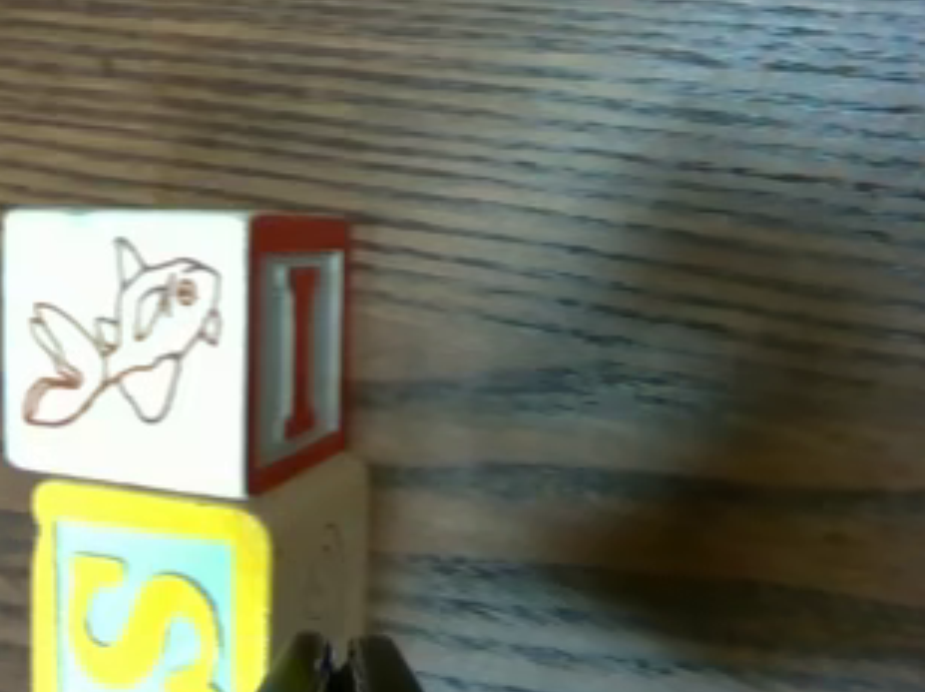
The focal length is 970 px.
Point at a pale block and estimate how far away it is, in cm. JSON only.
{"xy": [175, 307], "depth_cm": 10.0}
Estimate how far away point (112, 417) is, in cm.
10.4
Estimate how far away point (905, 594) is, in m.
0.10
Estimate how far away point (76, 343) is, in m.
0.10
